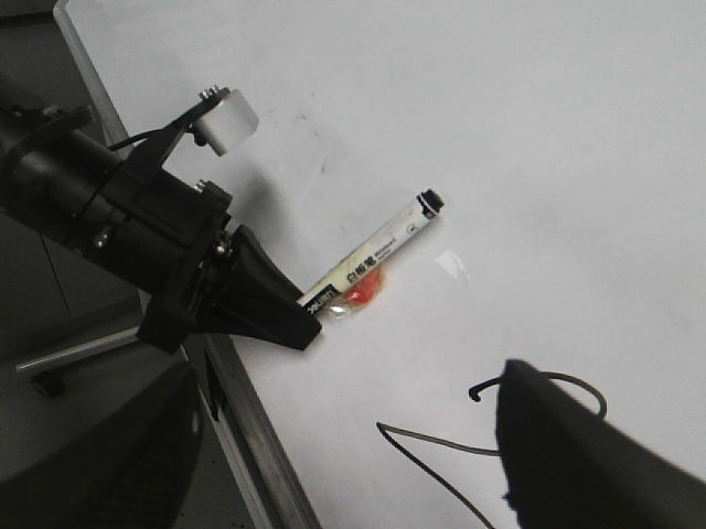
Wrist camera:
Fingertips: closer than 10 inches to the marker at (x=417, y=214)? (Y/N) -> Y.
